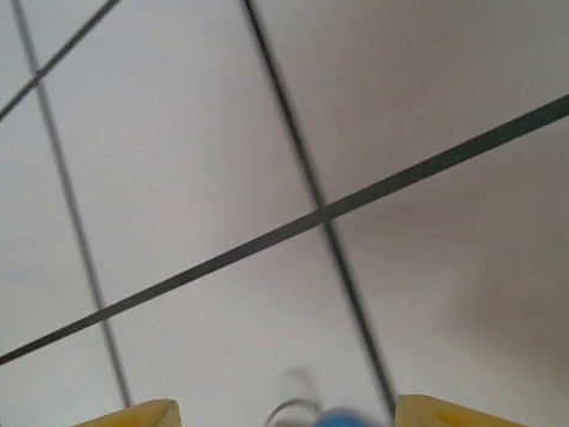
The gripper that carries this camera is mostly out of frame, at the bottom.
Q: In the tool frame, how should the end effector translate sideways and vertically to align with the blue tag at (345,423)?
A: 16 mm right; 27 mm down.
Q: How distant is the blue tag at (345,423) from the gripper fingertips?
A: 40 mm.
